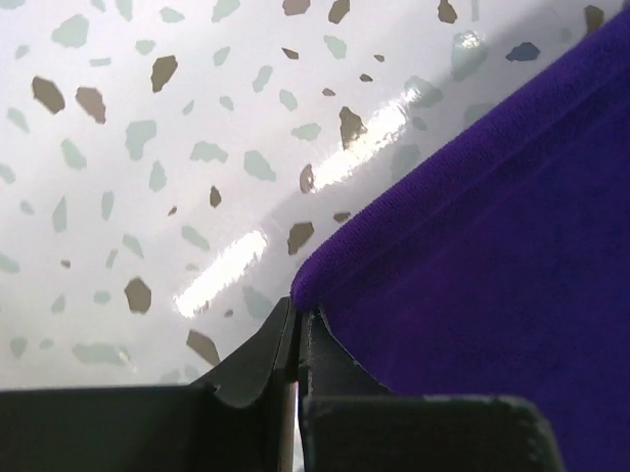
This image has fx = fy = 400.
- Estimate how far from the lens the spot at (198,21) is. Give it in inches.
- About 7.8 in from the camera.
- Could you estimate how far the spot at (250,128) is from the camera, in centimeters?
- About 20.1 cm.
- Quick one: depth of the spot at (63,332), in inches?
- Looks like 8.5 in.
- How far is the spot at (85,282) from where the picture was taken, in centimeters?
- Depth: 21.2 cm.
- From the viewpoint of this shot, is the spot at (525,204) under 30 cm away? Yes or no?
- Yes.
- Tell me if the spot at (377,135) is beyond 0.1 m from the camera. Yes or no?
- Yes.
